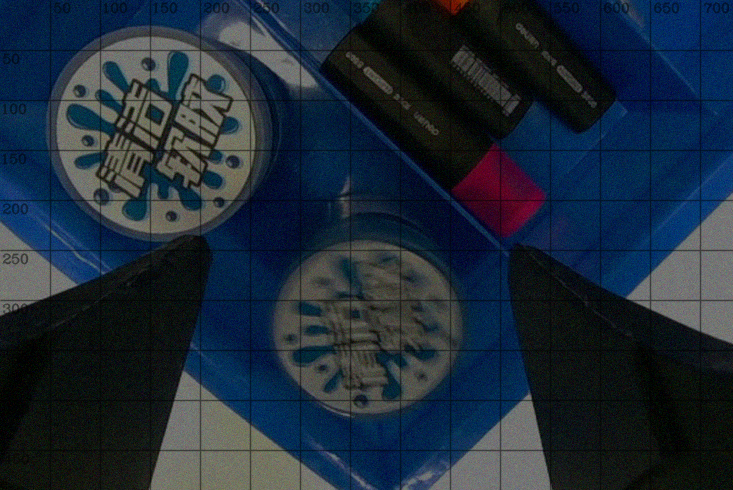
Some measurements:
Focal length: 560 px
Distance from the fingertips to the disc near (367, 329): 0.039 meters.
